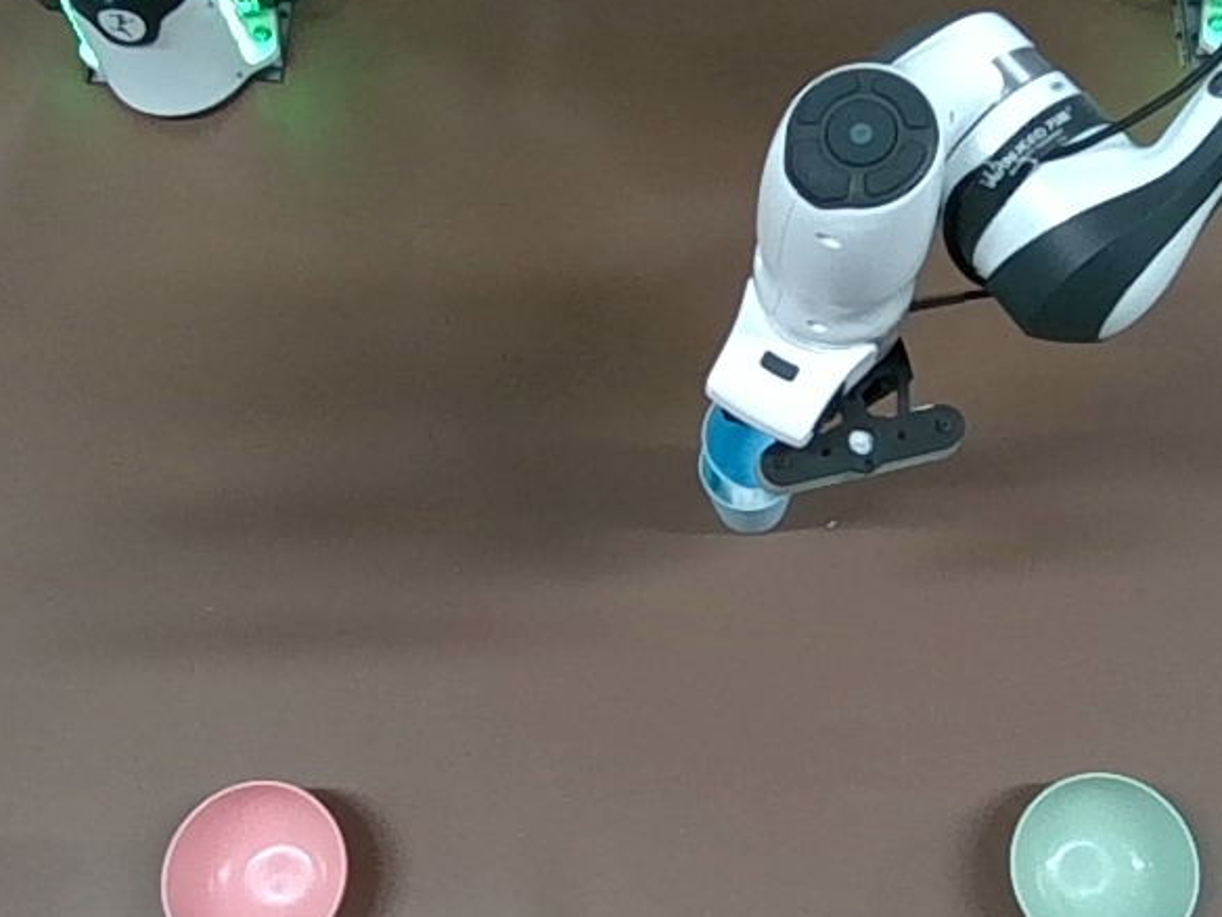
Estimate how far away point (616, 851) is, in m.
1.041
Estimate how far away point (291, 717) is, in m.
1.084
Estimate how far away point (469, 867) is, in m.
1.041
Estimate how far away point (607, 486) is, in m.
1.143
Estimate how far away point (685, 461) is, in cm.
115.1
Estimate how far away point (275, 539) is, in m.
1.138
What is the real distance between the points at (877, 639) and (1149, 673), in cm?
21.2
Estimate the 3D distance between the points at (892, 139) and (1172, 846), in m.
0.614
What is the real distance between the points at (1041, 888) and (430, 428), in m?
0.616
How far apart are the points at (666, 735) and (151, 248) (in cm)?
64.6
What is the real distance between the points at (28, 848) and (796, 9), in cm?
97.3
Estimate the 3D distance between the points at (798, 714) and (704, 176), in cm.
49.3
